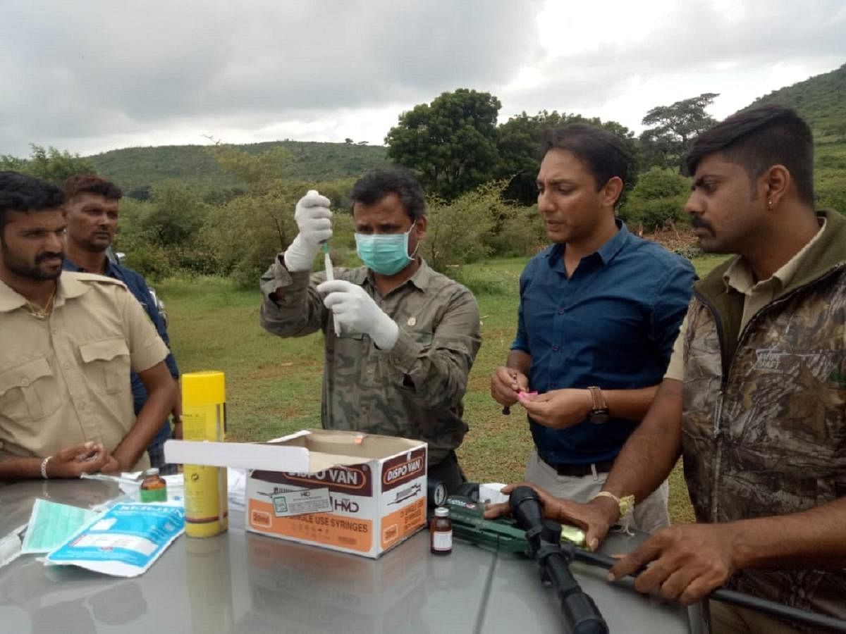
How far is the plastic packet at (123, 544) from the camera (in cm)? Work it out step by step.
Edges: (45, 562), (183, 506)
Real size ≈ 33.7 cm
Apparent size = √((183 − 45)² + (562 − 506)²) = 149 px
Focal length ≈ 660 px
Distance from the camera = focal length × real size ÷ apparent size = 660 × 33.7 ÷ 149 = 149.3 cm
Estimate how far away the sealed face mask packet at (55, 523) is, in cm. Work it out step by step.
Edges: (30, 515), (98, 515)
Real size ≈ 16.9 cm
Apparent size = 98 − 30 = 68 px
Distance from the camera = focal length × real size ÷ apparent size = 660 × 16.9 ÷ 68 = 164.0 cm
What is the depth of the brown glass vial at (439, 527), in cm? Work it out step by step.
Edges: (440, 506), (441, 554)
Real size ≈ 10.8 cm
Apparent size = √((441 − 440)² + (554 − 506)²) = 48 px
Distance from the camera = focal length × real size ÷ apparent size = 660 × 10.8 ÷ 48 = 148.5 cm
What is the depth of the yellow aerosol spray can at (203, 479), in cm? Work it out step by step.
Edges: (202, 371), (206, 537)
Real size ≈ 38.5 cm
Apparent size = √((206 − 202)² + (537 − 371)²) = 166 px
Distance from the camera = focal length × real size ÷ apparent size = 660 × 38.5 ÷ 166 = 153.1 cm
